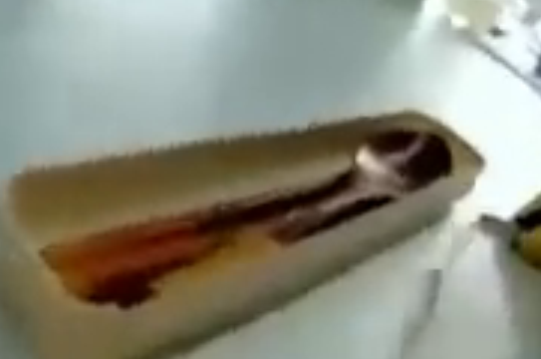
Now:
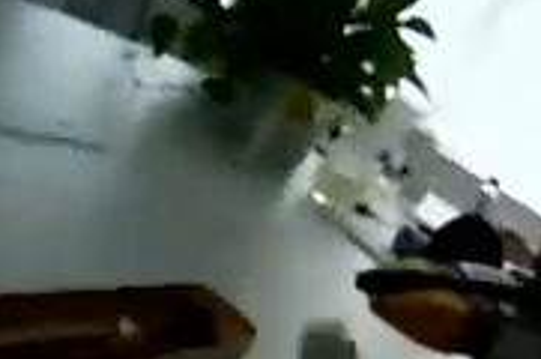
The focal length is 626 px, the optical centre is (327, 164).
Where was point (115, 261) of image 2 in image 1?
[309, 90]
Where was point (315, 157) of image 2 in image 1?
out of view
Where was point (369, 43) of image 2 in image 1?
out of view
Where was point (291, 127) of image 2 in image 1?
out of view
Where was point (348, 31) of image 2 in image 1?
out of view
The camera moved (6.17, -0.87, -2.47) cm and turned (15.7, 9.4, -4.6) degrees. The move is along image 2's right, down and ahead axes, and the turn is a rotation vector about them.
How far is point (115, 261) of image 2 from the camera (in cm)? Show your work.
In image 1: (309, 90)
Lens distortion: too large to triangulate
Estimated depth ≈ 35.9 cm
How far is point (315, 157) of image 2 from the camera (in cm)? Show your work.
In image 1: out of view, so can't triangulate
Estimated depth ≈ 92.0 cm
